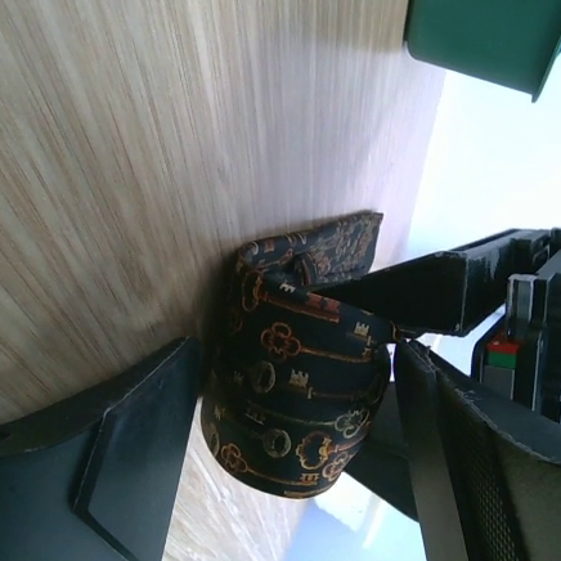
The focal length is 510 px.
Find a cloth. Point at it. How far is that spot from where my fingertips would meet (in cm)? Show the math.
Where the fingertips would meet: pixel (292, 347), depth ≈ 14.9 cm
Cloth: pixel (301, 367), depth ≈ 13.1 cm
Ahead = object depth − fingertip depth = 13.1 − 14.9 = -1.8 cm
Right of the fingertips ≈ 0.3 cm
Down from the fingertips ≈ 0.3 cm
Distance = √(ahead² + right² + down²) = √((-1.8)² + 0.3² + 0.3²) = 1.8 cm
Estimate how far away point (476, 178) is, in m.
0.713
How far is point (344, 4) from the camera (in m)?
0.184
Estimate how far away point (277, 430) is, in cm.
13.4
